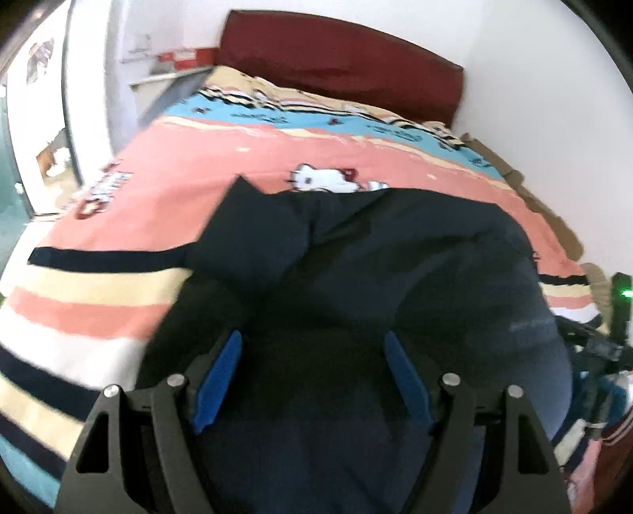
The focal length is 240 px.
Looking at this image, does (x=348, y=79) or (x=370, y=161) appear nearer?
(x=370, y=161)

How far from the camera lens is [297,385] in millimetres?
106

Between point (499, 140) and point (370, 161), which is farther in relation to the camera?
point (499, 140)

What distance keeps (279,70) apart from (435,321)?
4.400ft

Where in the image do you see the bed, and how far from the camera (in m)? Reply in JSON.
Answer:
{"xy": [119, 190], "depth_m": 0.316}

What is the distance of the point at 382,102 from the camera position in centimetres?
111.1

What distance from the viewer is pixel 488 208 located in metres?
0.172

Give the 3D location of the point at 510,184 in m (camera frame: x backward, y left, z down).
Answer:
(-0.823, -0.938, -0.388)

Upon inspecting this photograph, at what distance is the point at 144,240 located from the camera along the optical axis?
255mm

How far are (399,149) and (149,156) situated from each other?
747 millimetres

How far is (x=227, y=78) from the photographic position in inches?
34.17

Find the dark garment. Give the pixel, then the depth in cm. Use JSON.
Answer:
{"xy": [356, 257], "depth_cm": 15.7}

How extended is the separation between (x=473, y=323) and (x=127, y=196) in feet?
1.558

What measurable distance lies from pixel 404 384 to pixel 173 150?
1.963 feet

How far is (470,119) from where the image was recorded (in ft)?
3.459

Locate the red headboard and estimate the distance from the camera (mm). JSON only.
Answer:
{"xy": [340, 59], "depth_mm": 925}

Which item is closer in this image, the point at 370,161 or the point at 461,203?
the point at 461,203

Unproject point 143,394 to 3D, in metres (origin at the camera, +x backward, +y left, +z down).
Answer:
(-0.062, 0.061, 0.046)

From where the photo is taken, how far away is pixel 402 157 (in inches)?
26.56

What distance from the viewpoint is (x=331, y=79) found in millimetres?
1003
